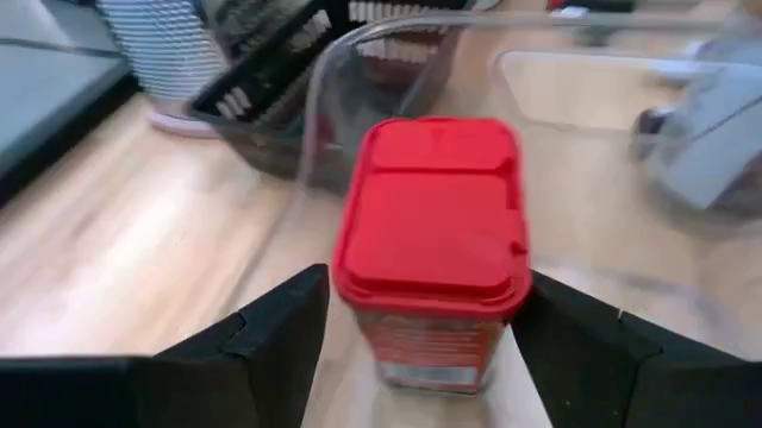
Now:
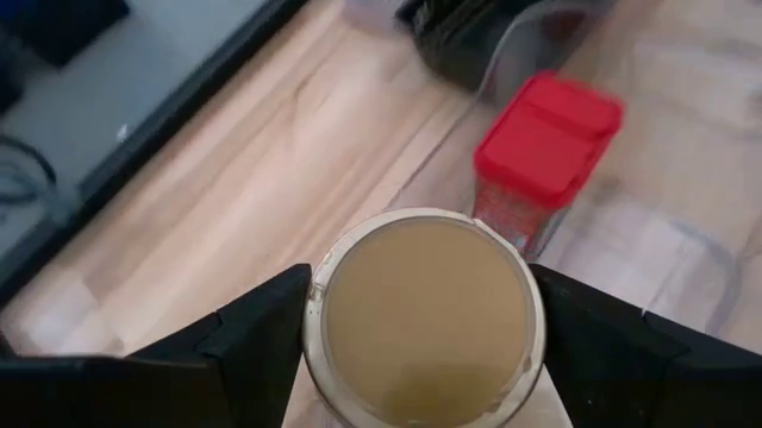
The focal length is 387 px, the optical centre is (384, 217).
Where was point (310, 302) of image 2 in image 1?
moved
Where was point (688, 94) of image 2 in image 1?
[560, 142]
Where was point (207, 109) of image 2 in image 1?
out of view
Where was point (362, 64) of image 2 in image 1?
[175, 179]
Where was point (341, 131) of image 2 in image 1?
[142, 272]
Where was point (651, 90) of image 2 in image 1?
[522, 145]
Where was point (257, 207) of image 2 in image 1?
out of view
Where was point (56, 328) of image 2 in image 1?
out of view
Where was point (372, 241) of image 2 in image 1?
moved
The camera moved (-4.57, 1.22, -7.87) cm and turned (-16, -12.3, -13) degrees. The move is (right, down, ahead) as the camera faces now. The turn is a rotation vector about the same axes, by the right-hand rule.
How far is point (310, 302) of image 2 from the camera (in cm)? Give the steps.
In image 1: it moved, so can't triangulate
Estimated depth: about 9.4 cm
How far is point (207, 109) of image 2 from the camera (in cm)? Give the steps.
In image 1: out of view, so can't triangulate
Estimated depth: about 33.5 cm
